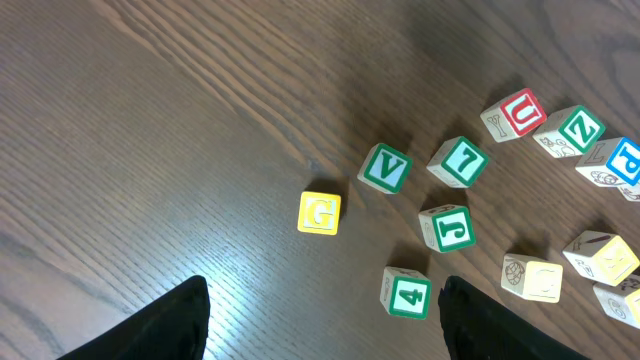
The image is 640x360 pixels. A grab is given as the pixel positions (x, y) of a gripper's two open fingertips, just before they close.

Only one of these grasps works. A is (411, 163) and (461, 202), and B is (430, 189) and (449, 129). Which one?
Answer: B

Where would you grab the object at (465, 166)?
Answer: [[427, 143], [475, 184]]

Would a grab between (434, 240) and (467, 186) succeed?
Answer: No

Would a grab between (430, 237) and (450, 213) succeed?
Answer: No

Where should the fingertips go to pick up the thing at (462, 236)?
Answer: [[405, 232], [476, 219]]

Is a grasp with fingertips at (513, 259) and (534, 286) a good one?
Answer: No

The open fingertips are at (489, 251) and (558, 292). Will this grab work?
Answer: Yes

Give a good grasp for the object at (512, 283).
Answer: [[480, 261], [565, 288]]

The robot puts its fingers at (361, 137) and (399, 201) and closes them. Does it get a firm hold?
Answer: Yes

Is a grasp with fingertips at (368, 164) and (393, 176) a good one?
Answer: No

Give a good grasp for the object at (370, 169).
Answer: [[352, 155], [408, 184]]

